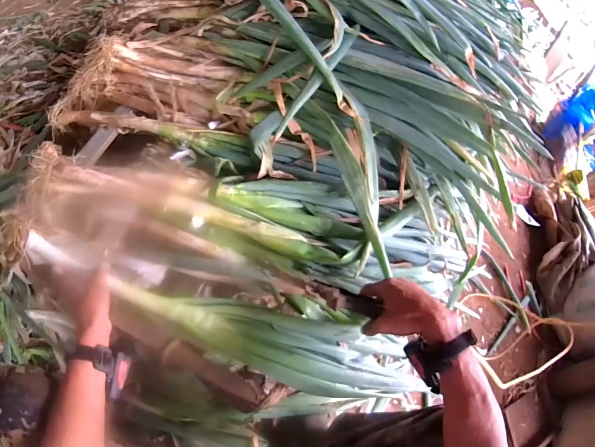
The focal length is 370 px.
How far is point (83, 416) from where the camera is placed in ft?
1.06

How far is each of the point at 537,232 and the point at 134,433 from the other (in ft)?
5.08

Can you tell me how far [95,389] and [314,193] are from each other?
468 millimetres

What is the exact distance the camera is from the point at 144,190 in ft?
1.83

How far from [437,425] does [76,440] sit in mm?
441

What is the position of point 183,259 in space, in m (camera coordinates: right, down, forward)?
(-0.190, 0.060, 0.589)

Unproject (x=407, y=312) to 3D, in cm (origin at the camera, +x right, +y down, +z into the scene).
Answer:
(14.4, 10.8, 44.3)

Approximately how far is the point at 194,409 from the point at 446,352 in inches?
22.14

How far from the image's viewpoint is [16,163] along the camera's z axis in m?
0.80

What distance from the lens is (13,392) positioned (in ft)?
0.95

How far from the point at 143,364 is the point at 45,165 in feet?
1.58

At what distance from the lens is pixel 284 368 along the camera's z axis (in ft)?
1.73

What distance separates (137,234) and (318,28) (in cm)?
51.4

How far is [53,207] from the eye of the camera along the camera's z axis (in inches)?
21.60

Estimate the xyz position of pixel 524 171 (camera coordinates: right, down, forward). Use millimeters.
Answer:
(1071, -249, 1438)

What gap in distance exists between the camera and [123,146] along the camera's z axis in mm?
1070

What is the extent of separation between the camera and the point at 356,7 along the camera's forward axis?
585 millimetres

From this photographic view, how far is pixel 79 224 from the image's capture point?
570 mm
